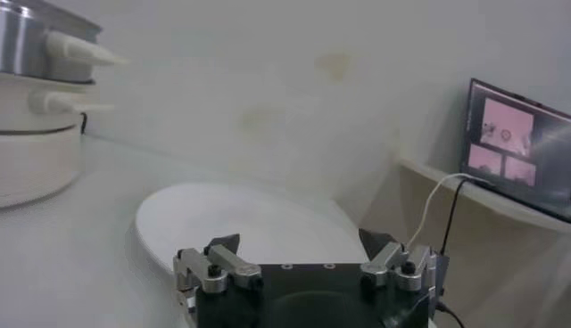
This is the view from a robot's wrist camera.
Operator: How far does the spot at (x=159, y=227) lie from the point of view of this shot?
Robot: 35.0 cm
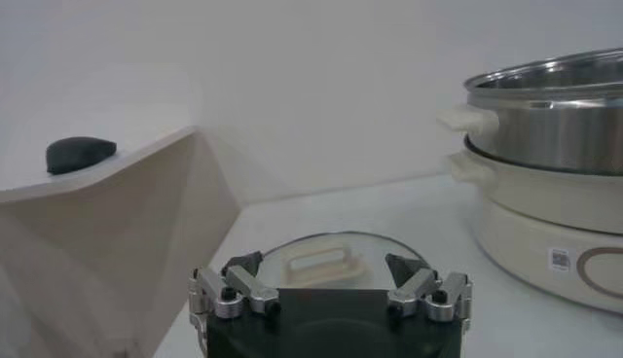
Operator: How far does the lid at (x=321, y=261) lie from the point of view of this shot?
Robot: 40.6 cm
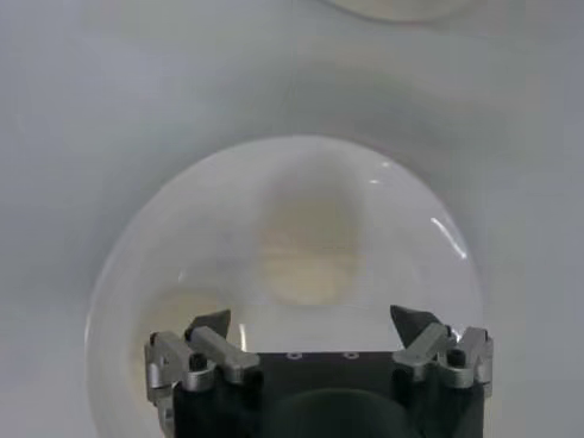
Operator: How far does the bun at (x=311, y=245) lie from the point of view of this shot?
Robot: 31.6 cm
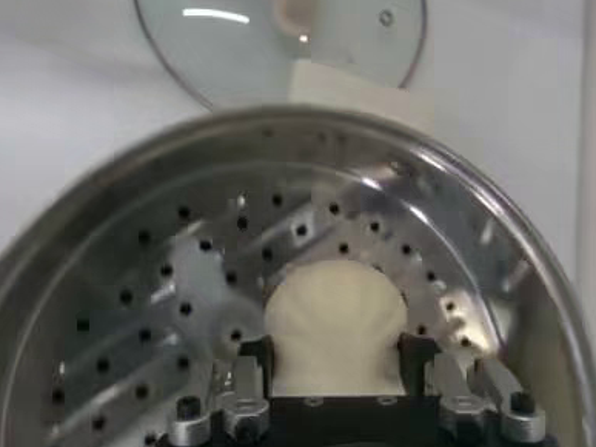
Operator: How far does the spot at (x=496, y=309) lie from the point of view of this shot?
Robot: 29.9 cm
